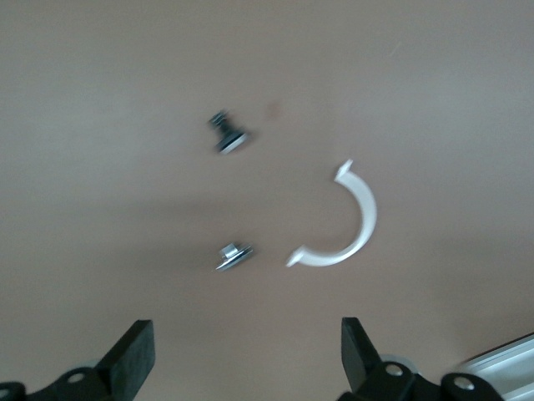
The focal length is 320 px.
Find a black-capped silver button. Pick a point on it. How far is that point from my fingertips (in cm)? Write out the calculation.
Where the fingertips would meet: pixel (249, 326), depth ≈ 16.4 cm
Black-capped silver button: pixel (229, 134), depth ≈ 54.0 cm
Forward = object depth - fingertip depth = 54.0 - 16.4 = 37.6 cm
Right of the fingertips ≈ -5.6 cm
Down from the fingertips ≈ -17.9 cm
Straight-line distance = √(forward² + right² + down²) = √(37.6² + (-5.6)² + (-17.9)²) = 42.0 cm
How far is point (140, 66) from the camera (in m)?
0.546
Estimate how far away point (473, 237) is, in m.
0.540
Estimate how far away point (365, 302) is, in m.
0.578
